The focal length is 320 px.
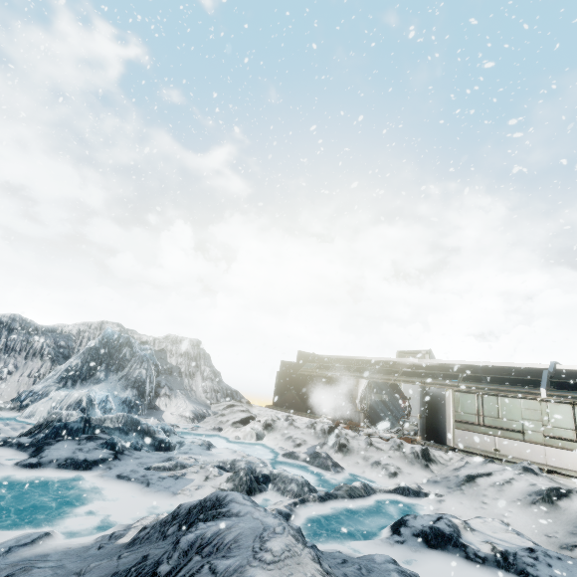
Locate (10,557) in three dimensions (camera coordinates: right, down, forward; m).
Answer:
(-4.40, 4.29, 5.31)

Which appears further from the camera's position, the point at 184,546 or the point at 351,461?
the point at 351,461

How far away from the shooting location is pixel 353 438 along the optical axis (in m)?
17.4

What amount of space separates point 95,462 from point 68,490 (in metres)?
1.40

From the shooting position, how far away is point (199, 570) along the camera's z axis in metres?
3.44

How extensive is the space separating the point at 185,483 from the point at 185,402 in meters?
13.6

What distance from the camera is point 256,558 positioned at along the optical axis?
3.48 metres

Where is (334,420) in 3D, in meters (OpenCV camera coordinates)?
(3.03, 8.55, 20.66)

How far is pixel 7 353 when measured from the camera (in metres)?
20.8

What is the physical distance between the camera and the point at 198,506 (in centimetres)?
502

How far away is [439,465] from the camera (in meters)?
13.7

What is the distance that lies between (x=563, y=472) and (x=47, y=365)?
28242 millimetres

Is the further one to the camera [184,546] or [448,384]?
[448,384]

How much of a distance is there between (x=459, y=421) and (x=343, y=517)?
9.51m

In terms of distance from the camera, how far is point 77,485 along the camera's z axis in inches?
350

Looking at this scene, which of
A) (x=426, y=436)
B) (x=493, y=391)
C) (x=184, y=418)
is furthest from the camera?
(x=184, y=418)

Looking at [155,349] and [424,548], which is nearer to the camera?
[424,548]

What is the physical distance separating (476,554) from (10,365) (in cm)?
2509

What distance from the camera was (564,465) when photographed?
12.4m

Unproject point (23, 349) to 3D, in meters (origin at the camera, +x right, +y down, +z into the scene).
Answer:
(-17.36, 4.07, 21.57)

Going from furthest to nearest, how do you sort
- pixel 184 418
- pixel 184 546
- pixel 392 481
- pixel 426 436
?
pixel 184 418 → pixel 426 436 → pixel 392 481 → pixel 184 546

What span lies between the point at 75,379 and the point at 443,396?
21248mm

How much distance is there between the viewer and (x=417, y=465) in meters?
13.3
